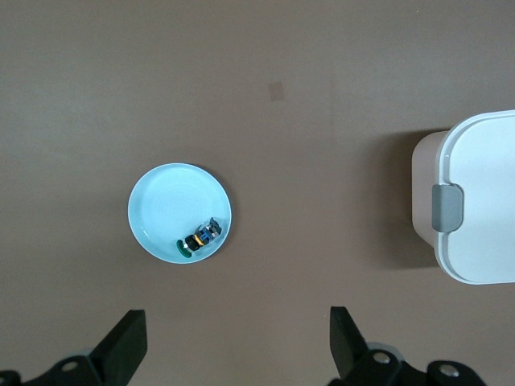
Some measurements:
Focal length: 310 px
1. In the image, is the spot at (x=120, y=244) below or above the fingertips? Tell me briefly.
The spot at (x=120, y=244) appears above the fingertips in the image.
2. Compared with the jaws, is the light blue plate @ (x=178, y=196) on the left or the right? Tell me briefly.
Left, judging by the image.
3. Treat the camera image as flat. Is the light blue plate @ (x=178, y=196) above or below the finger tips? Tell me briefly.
In the camera image, the light blue plate @ (x=178, y=196) is above the finger tips.
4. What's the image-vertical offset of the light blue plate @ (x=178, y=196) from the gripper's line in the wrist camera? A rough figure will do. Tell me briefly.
Estimate: 3 cm up.
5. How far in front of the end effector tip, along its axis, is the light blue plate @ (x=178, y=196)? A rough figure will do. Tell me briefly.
41 cm in the pointing direction.
